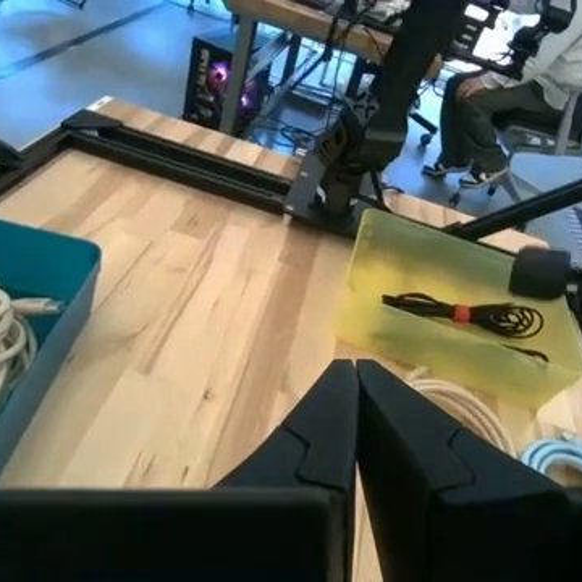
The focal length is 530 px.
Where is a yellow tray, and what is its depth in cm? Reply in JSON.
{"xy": [411, 259], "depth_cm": 67.8}
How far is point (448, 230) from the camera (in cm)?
68.8
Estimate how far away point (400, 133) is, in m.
0.618
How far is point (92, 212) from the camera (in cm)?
60.5
